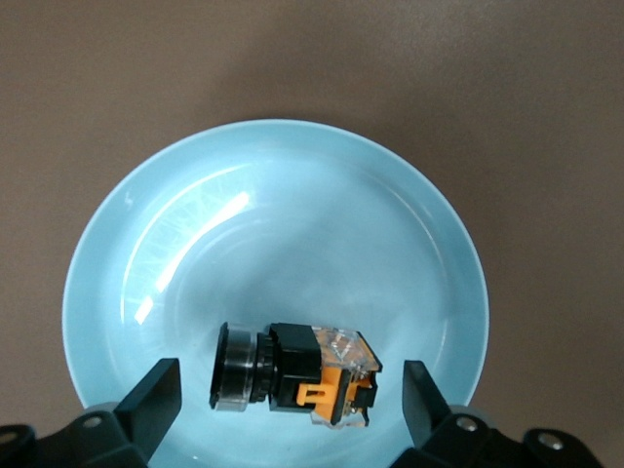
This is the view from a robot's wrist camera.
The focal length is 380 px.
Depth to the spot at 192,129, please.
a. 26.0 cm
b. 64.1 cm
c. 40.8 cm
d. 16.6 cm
d. 16.6 cm
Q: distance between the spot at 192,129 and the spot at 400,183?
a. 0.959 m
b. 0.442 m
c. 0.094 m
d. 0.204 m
c. 0.094 m
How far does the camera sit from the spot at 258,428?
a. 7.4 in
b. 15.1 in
a. 7.4 in
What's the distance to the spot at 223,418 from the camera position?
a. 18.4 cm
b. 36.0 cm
a. 18.4 cm
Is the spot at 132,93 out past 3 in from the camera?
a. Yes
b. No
a. Yes
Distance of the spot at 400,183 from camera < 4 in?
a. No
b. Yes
a. No
